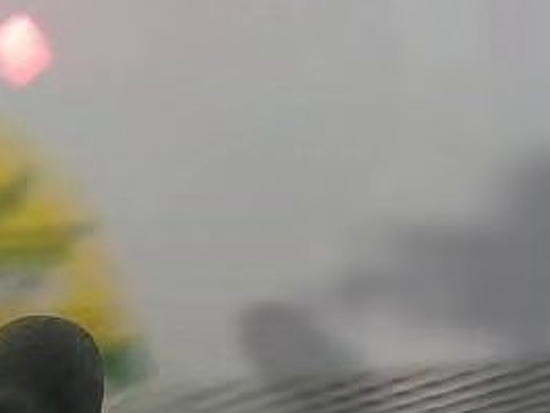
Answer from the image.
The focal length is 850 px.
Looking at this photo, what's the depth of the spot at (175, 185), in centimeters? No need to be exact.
16 cm.
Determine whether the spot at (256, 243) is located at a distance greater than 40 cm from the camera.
No.
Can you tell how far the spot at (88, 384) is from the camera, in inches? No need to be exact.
4 in.
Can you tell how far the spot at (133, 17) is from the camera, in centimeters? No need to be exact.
14 cm.
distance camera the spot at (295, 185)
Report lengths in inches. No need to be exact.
6 in.
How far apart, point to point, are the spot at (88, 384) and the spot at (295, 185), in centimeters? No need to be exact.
7 cm.
